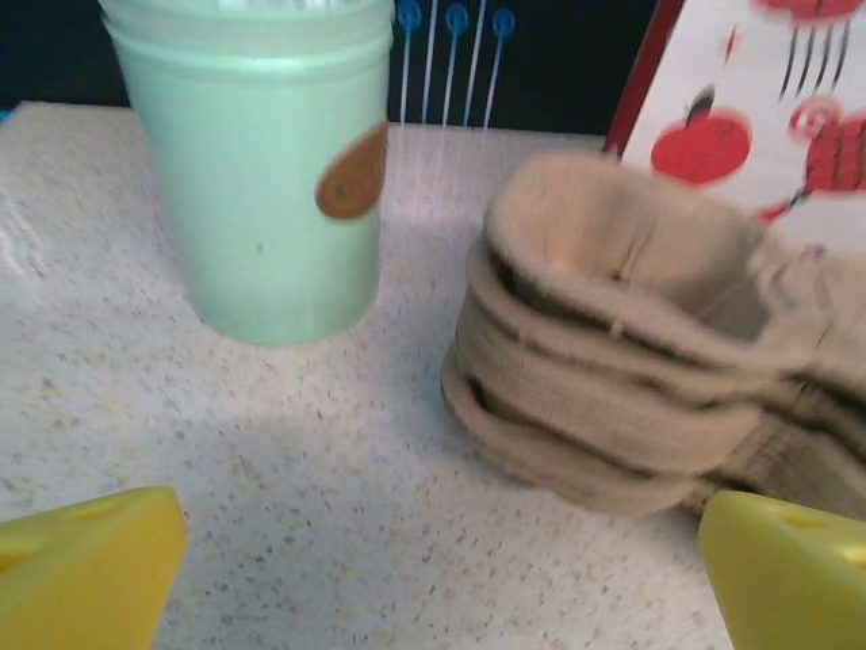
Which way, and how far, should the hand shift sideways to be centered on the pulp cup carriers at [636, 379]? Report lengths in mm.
55 mm right

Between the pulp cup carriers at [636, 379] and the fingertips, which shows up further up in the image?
the pulp cup carriers at [636, 379]

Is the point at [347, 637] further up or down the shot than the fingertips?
down

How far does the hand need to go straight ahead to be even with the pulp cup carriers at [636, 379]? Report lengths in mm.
59 mm

